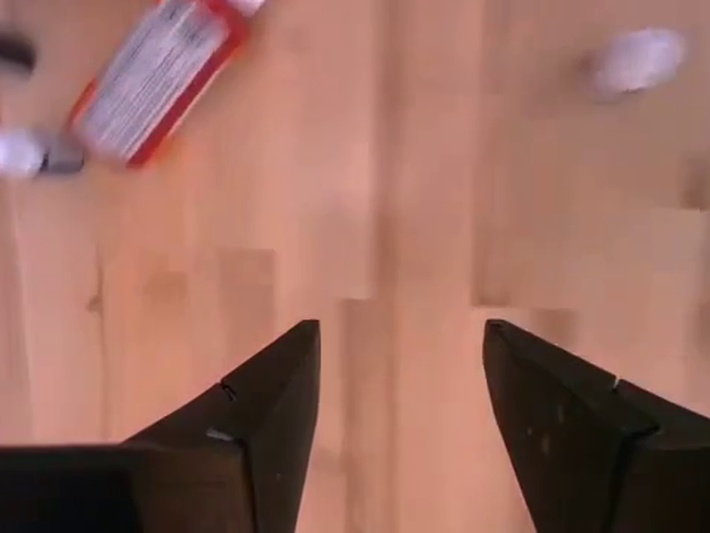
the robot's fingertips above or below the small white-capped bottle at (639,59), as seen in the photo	below
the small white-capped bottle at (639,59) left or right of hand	right
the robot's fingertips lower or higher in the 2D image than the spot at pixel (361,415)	higher
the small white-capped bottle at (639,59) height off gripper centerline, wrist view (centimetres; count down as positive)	-6
